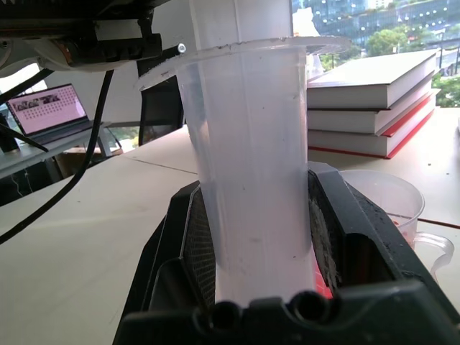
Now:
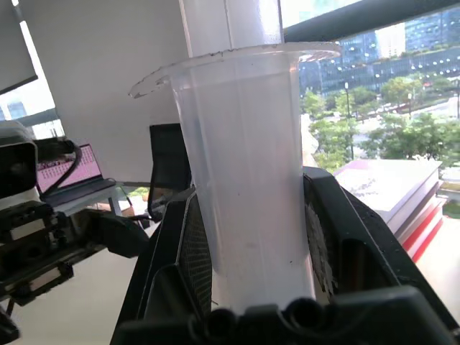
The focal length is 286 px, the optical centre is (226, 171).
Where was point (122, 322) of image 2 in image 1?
on the gripper
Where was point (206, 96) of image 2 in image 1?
moved
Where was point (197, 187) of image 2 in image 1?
on the gripper
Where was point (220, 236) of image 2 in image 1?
moved
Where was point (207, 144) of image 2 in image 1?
moved
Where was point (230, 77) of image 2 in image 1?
moved
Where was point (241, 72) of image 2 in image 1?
moved
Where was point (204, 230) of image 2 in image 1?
on the gripper
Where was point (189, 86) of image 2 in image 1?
moved
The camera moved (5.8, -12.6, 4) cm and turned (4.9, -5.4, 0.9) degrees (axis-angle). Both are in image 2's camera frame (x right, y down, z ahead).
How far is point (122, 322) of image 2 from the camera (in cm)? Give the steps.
In image 1: it moves with the camera, so can't triangulate
Depth ~ 5.6 cm
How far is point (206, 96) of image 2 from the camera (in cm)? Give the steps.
In image 1: it moved, so can't triangulate
Depth ~ 7.4 cm
